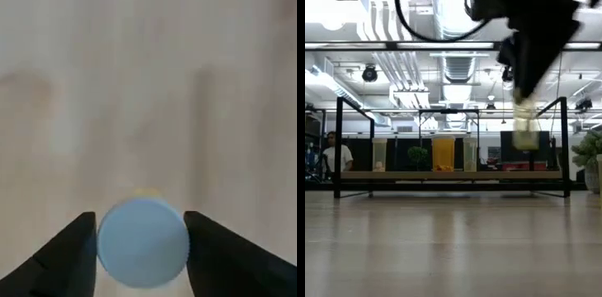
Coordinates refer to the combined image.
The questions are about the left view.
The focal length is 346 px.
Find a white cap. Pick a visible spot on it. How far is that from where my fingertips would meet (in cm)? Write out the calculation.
Where the fingertips would meet: pixel (148, 229), depth ≈ 10.9 cm
White cap: pixel (142, 243), depth ≈ 9.7 cm
Ahead = object depth − fingertip depth = 9.7 − 10.9 = -1.2 cm
Right of the fingertips ≈ -0.3 cm
Down from the fingertips ≈ 0.2 cm
Straight-line distance = √(ahead² + right² + down²) = √((-1.2)² + (-0.3)² + 0.2²) = 1.3 cm
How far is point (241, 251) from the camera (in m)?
0.077
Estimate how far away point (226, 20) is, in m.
0.214
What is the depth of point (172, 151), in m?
0.219
